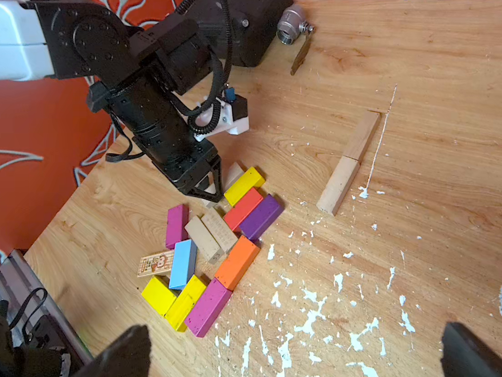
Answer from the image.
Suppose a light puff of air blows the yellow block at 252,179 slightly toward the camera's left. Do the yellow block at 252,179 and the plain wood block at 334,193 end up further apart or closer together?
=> further apart
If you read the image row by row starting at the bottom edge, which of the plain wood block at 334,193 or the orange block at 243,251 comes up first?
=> the orange block
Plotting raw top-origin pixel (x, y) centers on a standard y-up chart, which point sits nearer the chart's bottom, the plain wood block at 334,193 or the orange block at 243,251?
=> the plain wood block
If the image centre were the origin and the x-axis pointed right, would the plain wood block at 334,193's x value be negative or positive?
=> positive
